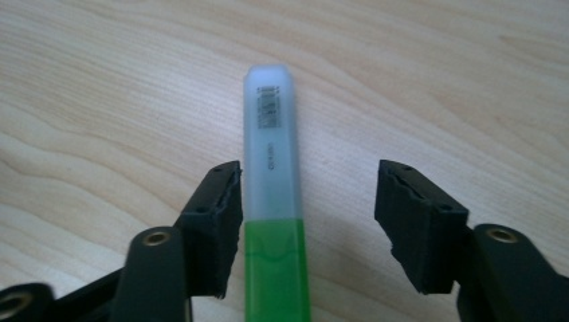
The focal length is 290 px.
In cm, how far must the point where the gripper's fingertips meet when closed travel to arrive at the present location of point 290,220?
1.8

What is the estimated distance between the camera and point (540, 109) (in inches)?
5.77

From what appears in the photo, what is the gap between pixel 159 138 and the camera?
14.9 centimetres

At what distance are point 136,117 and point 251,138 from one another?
7.1 cm

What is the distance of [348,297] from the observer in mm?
117

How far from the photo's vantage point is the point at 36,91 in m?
0.164

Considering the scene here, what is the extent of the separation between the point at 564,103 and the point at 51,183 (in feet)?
0.850

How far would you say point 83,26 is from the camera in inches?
7.22

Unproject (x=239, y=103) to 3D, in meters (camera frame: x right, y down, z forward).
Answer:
(-0.024, -0.030, 0.156)

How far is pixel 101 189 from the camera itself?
0.458 ft

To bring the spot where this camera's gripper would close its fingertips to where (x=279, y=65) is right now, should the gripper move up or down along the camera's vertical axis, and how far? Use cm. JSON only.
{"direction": "up", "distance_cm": 5.5}

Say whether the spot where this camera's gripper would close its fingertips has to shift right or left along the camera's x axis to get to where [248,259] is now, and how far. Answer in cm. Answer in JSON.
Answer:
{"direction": "left", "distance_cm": 2.2}

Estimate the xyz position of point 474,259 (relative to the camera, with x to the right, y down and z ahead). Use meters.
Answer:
(0.042, 0.022, 0.063)

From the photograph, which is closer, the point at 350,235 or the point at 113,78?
the point at 350,235

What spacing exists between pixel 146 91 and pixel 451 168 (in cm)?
16.2

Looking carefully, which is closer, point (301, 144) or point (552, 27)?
point (301, 144)

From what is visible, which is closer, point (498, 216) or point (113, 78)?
point (498, 216)

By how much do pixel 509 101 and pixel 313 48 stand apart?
0.106 metres

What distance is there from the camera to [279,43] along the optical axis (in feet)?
0.559

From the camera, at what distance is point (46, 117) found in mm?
157

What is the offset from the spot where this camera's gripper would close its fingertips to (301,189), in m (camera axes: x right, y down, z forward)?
(-0.002, 0.006, 0.012)

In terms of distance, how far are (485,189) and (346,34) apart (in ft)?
0.363

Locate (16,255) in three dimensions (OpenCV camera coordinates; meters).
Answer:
(-0.119, 0.042, 0.129)

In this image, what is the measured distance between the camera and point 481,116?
147 millimetres

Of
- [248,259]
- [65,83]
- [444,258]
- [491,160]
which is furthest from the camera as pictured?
[65,83]

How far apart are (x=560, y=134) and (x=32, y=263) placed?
25.2cm

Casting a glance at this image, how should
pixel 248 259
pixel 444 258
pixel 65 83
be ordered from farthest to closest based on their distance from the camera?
1. pixel 65 83
2. pixel 248 259
3. pixel 444 258
